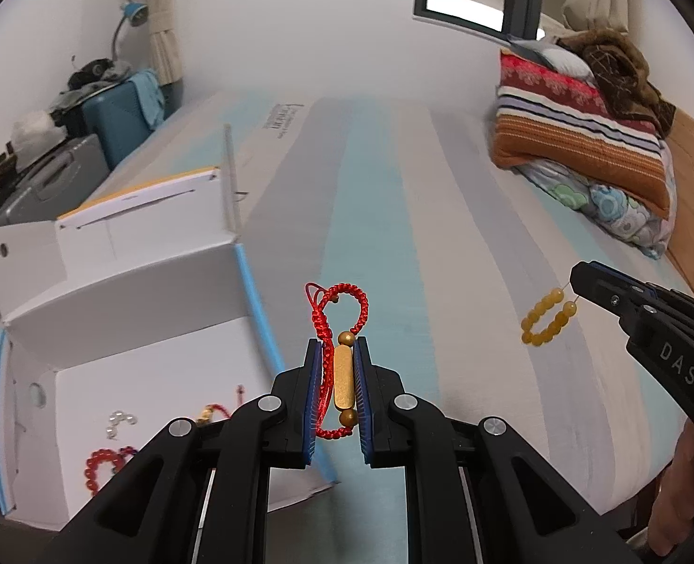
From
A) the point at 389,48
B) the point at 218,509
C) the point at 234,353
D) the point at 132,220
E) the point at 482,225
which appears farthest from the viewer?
the point at 389,48

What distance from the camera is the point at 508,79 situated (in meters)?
0.67

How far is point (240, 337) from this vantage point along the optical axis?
0.33m

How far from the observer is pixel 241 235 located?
0.46m

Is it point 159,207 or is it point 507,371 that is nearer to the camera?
point 507,371

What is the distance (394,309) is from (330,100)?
0.94 m

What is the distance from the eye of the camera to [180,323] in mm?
301

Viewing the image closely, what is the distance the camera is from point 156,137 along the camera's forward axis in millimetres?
738

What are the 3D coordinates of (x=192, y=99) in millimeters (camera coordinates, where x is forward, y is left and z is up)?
(948, 664, 799)

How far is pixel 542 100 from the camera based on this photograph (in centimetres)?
61.9

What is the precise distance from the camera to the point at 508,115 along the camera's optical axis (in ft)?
2.23

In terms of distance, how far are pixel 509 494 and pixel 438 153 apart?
2.862 ft

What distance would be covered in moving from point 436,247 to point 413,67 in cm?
88.0

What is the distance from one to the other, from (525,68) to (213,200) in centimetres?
100.9

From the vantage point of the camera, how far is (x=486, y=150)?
0.84 m

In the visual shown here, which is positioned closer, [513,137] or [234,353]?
[234,353]

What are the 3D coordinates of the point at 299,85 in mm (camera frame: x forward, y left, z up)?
(962, 182, 789)
